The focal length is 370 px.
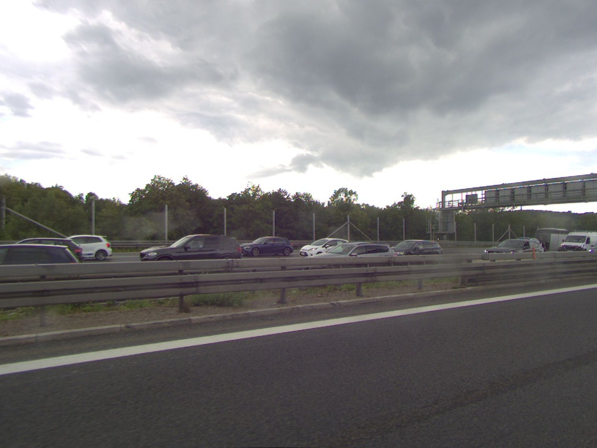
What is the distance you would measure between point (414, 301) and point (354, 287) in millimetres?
2192

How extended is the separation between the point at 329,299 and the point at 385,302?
114cm

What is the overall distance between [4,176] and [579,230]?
71.0 metres

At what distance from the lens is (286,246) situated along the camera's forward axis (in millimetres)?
28466

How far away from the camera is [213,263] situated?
6.40 metres

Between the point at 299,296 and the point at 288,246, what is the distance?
2085 cm

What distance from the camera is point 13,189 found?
2248 inches

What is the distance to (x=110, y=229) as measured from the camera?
201 feet

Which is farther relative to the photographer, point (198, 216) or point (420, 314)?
point (198, 216)

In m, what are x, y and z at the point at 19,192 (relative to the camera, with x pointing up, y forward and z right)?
(4.67, 53.84, -42.63)

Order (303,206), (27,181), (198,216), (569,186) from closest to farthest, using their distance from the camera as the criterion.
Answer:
(569,186) → (27,181) → (198,216) → (303,206)

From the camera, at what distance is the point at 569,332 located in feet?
19.1

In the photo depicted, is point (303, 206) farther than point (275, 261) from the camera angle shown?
Yes

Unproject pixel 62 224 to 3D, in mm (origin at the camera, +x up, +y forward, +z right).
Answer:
(-40, 39314, -26166)

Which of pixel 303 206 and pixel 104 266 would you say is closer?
pixel 104 266

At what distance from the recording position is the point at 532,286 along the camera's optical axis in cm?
1045

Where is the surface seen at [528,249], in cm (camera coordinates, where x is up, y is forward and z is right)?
(-76, 1199, 721)

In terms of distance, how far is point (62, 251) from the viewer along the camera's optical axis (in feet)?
32.7

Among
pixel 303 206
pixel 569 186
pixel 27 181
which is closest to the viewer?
pixel 569 186

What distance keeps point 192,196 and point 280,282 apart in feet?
241

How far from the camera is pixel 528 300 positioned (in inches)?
335

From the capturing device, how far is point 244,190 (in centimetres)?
7696

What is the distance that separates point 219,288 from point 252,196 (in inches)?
2735
